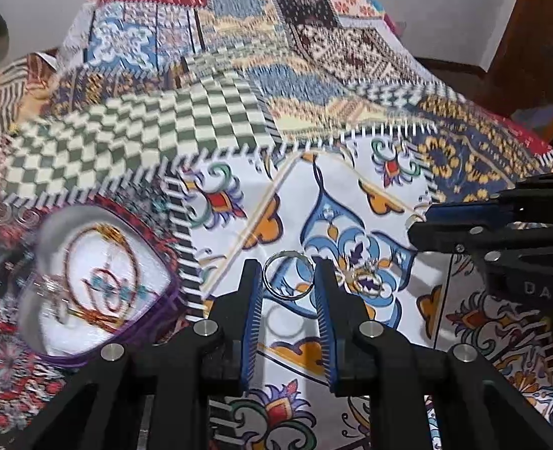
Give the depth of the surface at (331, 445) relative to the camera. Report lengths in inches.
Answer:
~5in
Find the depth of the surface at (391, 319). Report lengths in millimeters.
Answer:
~179mm
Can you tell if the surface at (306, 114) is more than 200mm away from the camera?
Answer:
Yes
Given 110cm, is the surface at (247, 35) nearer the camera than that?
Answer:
Yes
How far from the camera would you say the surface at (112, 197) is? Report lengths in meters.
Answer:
~0.20m
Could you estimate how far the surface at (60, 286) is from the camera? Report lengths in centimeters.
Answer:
~15cm
